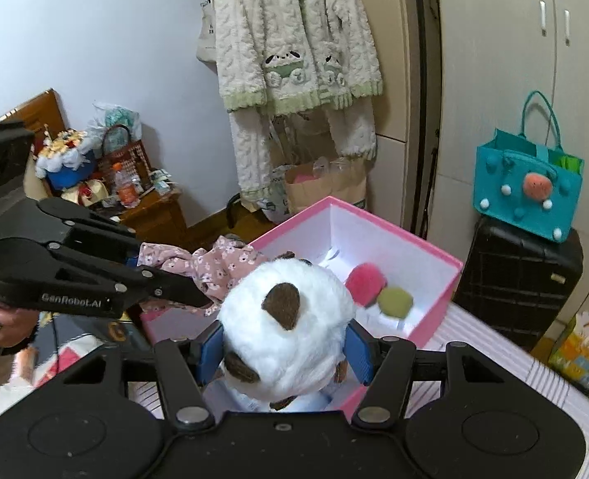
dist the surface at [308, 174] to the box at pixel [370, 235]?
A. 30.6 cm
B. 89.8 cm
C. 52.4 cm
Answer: B. 89.8 cm
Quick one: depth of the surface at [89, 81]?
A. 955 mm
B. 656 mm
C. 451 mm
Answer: A. 955 mm
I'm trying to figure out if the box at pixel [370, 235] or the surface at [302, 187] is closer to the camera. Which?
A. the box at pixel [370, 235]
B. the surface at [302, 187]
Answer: A. the box at pixel [370, 235]
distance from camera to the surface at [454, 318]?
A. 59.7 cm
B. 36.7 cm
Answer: B. 36.7 cm
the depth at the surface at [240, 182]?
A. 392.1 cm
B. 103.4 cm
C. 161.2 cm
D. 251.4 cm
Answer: B. 103.4 cm
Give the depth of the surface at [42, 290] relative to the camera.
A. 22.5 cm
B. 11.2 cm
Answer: B. 11.2 cm
